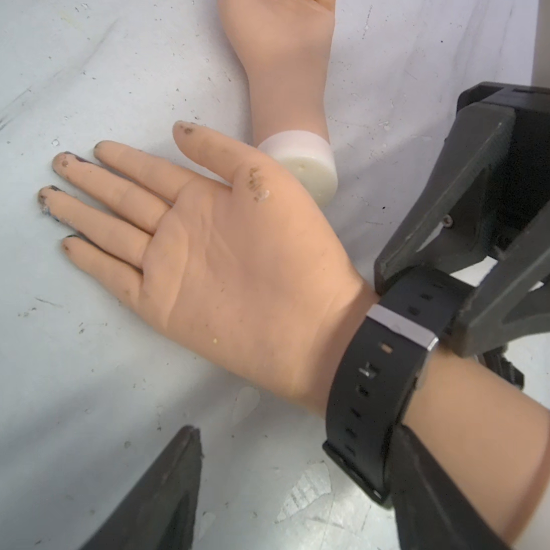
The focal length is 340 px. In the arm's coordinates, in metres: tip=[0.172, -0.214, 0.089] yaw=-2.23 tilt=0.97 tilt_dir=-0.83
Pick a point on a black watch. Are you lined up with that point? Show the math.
Black watch: at (376, 383)
Spot straight below the gripper: (258, 444)
Gap right in the image ≈ 0.020 m
Gap up in the image ≈ 0.015 m
Image right, in the arm's axes = (cos(yaw), sin(yaw)) = (cos(-2.23), sin(-2.23)) = (-0.612, -0.790)
Image up, in the arm's axes = (-sin(yaw), cos(yaw)) = (0.790, -0.612)
Move = gap right · image right + gap up · image up = 0.020 · (-0.612, -0.790) + 0.015 · (0.790, -0.612) = (0.000, -0.025) m
Target = tip + move = (0.172, -0.214) + (0.000, -0.025) = (0.172, -0.239) m
Length of the move = √(0.000² + (-0.025)²) = 0.025 m
Lined up (within 0.02 m)? 0.025 ≥ 0.02, so no
